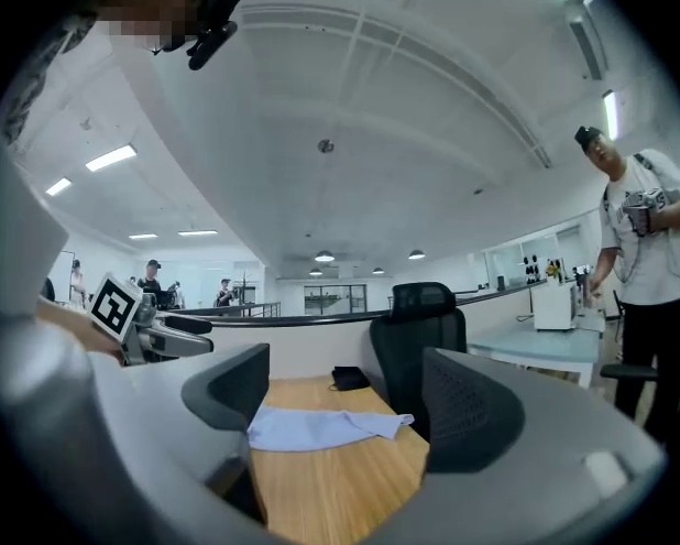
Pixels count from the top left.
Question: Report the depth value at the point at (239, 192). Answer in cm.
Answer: 190

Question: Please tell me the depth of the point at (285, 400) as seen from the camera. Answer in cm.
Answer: 48

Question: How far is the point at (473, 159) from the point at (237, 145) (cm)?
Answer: 410

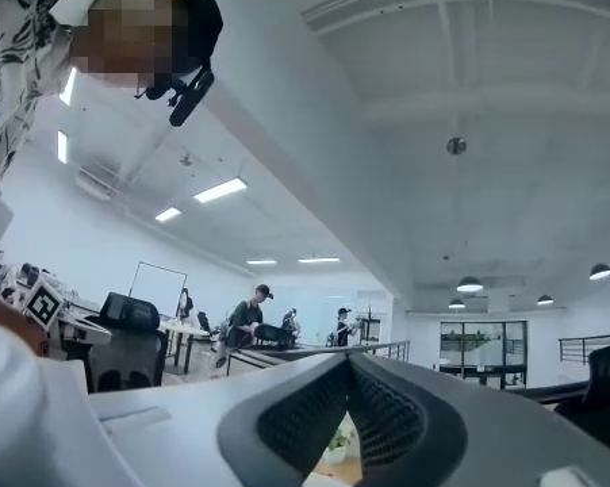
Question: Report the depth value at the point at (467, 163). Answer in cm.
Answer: 227

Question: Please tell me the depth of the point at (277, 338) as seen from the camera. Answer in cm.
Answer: 147

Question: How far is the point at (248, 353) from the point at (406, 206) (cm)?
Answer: 359

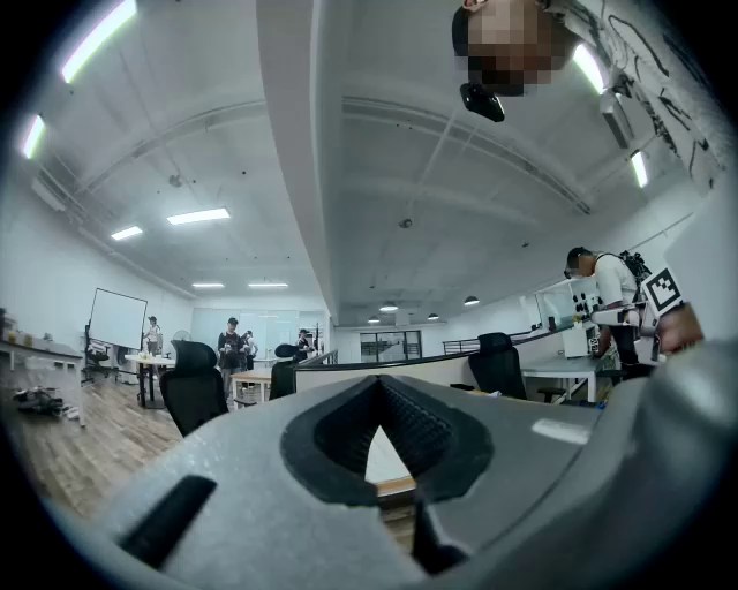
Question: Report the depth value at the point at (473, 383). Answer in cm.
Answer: 126

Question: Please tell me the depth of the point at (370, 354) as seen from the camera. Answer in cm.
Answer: 678

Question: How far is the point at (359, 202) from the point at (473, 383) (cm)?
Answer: 316

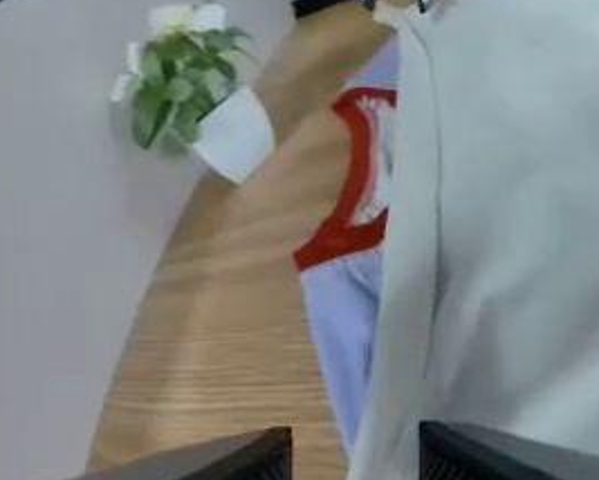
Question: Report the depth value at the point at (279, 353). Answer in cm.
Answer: 17

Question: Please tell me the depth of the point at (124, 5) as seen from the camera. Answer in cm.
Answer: 28

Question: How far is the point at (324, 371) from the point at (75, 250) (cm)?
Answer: 19

